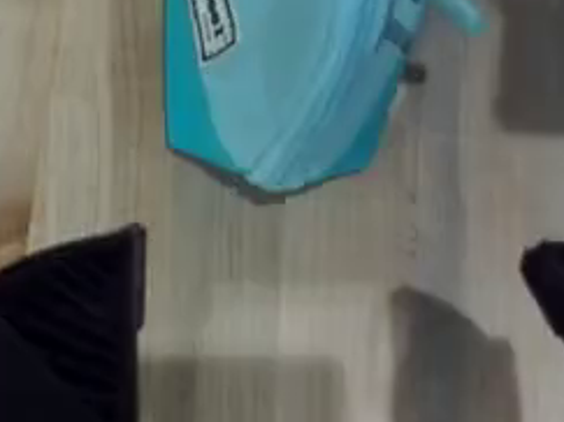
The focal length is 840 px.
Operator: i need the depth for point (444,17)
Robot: Approximately 350 millimetres.
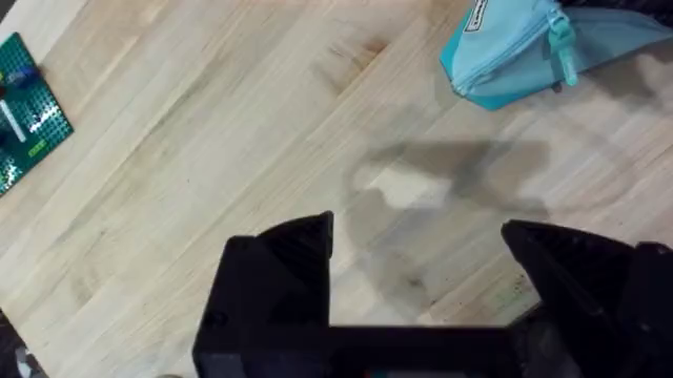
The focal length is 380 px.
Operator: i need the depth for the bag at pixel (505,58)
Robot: Approximately 308 millimetres.
